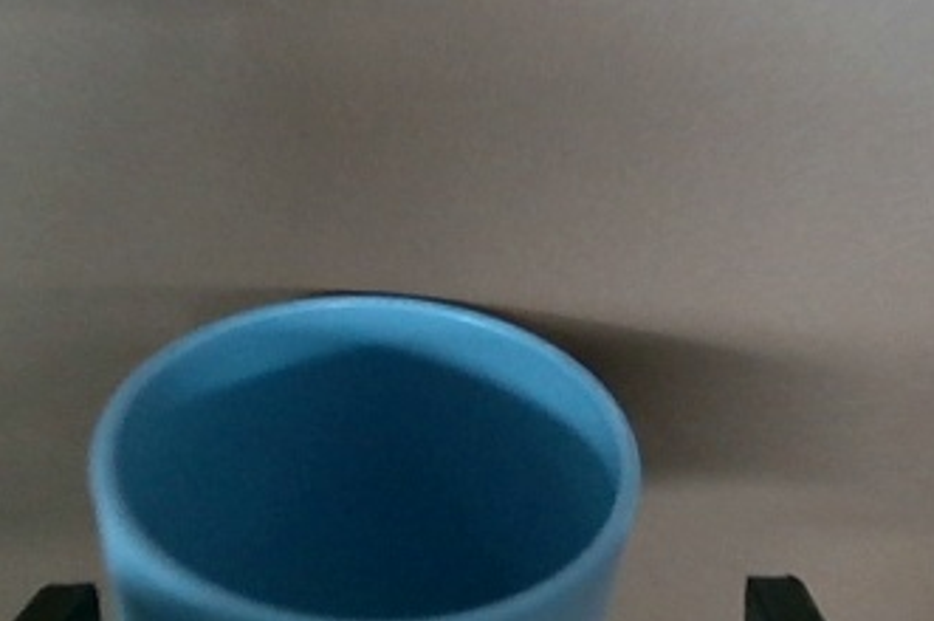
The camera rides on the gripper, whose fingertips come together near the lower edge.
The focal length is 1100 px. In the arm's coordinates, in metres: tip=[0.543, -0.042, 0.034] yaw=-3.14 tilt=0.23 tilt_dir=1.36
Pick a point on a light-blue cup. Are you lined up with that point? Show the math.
Light-blue cup: at (368, 495)
Where the gripper would land: (425, 599)
Offset right in the image: about -0.013 m
Offset up in the image: about -0.003 m
Image right, in the arm's axes = (cos(yaw), sin(yaw)) = (cos(-3.14), sin(-3.14)) = (-1.000, -0.002)
Image up, in the arm's axes = (-sin(yaw), cos(yaw)) = (0.002, -1.000)
Move = offset right * image right + offset up * image up = -0.013 * (-1.000, -0.002) + (-0.003) * (0.002, -1.000) = (0.013, 0.003) m
Target = tip + move = (0.543, -0.042) + (0.013, 0.003) = (0.556, -0.039) m
Length of the move = sqrt(0.013^2 + 0.003^2) = 0.013 m
Lined up (within 0.02 m)? 0.013 < 0.02, so yes
